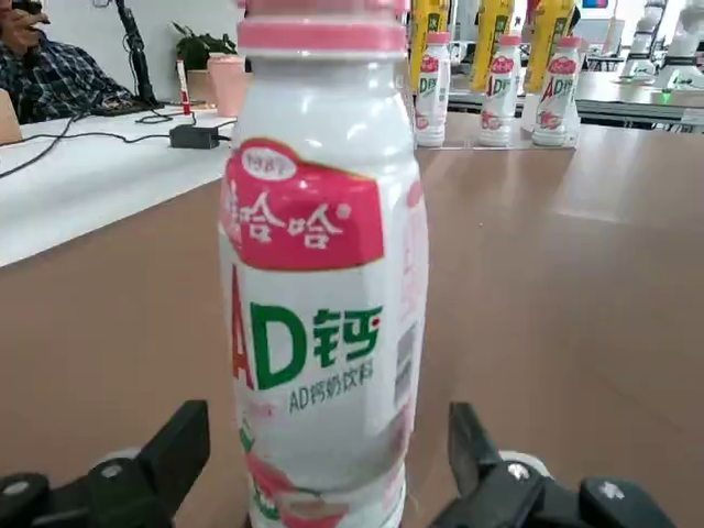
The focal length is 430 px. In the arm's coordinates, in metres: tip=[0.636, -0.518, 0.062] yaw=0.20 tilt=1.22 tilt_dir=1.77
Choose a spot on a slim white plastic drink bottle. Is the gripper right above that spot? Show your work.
Slim white plastic drink bottle: pixel (323, 228)
Where the gripper would land: (333, 515)
Offset right in the picture ≈ 0.001 m
Offset up in the picture ≈ -0.024 m (as if seen from straight overhead; perspective puts the point's pixel above the landing spot)
Picture right, in the arm's axes = (cos(yaw), sin(yaw)) = (cos(0.20), sin(0.20)) = (0.980, 0.199)
Picture up, in the arm's axes = (-sin(yaw), cos(yaw)) = (-0.199, 0.980)
Move = offset right * picture right + offset up * picture up = 0.001 * (0.980, 0.199) + (-0.024) * (-0.199, 0.980) = (0.006, -0.023) m
Target = tip + move = (0.636, -0.518) + (0.006, -0.023) = (0.642, -0.541) m
Distance to move = sqrt(0.006^2 + (-0.023)^2) = 0.024 m
Lined up (within 0.02 m)? 0.024 >= 0.02, so no
